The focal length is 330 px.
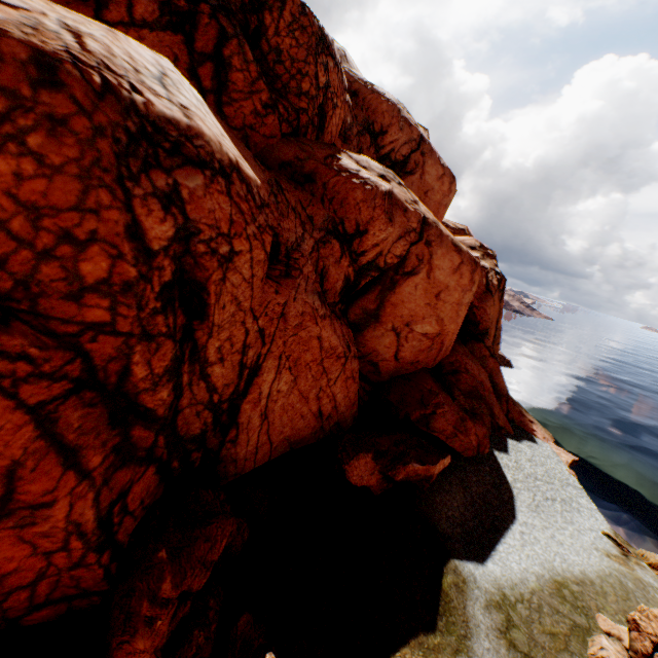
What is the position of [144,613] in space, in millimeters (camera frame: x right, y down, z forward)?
(-3929, 6052, 7004)

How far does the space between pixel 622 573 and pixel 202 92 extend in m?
29.6

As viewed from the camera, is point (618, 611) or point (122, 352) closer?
point (122, 352)

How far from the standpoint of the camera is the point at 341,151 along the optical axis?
20.0 m

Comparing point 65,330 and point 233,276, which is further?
point 233,276

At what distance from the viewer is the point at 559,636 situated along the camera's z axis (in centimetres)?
1216

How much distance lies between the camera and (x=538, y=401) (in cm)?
3931

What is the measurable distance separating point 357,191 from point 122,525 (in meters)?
15.5

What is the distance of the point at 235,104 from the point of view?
48.1 feet

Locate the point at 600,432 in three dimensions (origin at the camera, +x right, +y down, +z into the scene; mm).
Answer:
(28930, 10992, 35000)

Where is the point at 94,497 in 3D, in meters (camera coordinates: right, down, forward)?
(-5.12, 3.66, 7.17)

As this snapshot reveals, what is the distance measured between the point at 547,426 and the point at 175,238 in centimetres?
3806

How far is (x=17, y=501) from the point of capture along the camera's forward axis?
6148 mm

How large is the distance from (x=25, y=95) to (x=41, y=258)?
8.41 ft

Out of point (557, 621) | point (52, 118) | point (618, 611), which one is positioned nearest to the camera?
point (52, 118)

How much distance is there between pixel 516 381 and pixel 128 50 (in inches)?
1956

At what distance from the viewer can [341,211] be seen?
16469 millimetres

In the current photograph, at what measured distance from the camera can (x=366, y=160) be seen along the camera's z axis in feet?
67.5

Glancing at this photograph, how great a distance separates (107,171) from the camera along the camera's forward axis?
5.99 meters

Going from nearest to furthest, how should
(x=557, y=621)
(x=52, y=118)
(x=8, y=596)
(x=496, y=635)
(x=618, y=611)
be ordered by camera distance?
(x=52, y=118) < (x=8, y=596) < (x=496, y=635) < (x=557, y=621) < (x=618, y=611)

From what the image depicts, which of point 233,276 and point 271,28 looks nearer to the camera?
point 233,276

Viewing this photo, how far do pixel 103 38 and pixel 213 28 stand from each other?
819cm

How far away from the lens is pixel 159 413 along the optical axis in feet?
25.7
